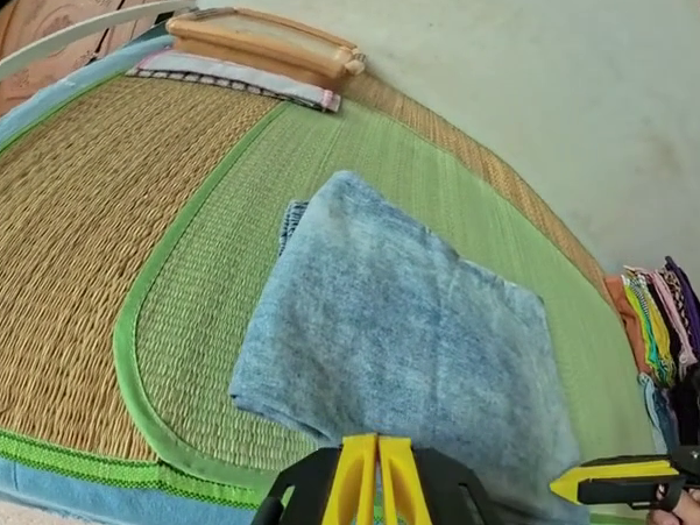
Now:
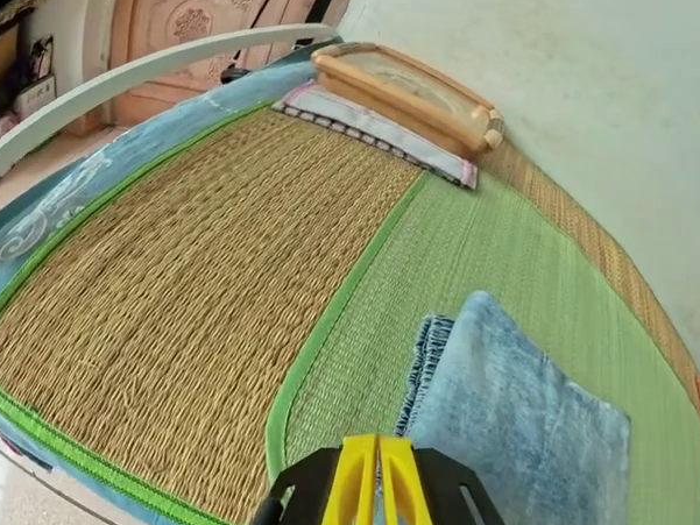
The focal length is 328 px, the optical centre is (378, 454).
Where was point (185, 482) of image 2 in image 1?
[31, 416]
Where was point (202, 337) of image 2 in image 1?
[46, 267]
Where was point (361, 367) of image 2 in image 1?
[218, 262]
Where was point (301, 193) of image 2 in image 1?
[150, 133]
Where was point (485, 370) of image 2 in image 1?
[349, 232]
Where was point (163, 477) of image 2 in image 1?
[8, 416]
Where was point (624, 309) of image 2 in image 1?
[516, 211]
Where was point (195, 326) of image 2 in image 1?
[39, 260]
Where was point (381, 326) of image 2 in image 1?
[239, 224]
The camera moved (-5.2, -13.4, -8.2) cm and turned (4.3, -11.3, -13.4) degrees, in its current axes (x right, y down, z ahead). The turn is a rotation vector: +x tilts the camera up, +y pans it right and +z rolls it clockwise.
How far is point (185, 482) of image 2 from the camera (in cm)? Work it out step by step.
In image 1: (31, 416)
Lens distortion: too large to triangulate
Depth ≈ 37.4 cm
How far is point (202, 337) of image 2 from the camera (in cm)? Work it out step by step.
In image 1: (46, 267)
Lens distortion: too large to triangulate
Depth ≈ 41.5 cm
